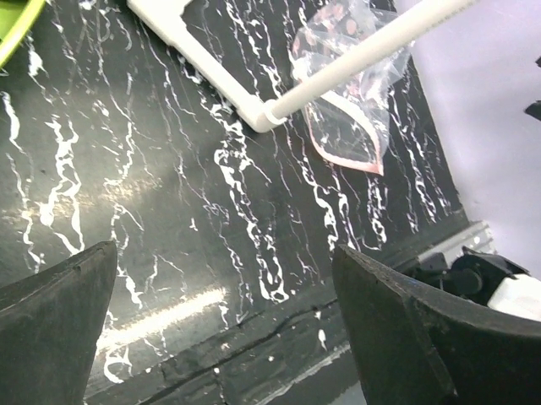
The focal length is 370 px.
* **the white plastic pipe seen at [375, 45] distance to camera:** 34.4 cm
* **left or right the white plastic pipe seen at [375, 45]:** right
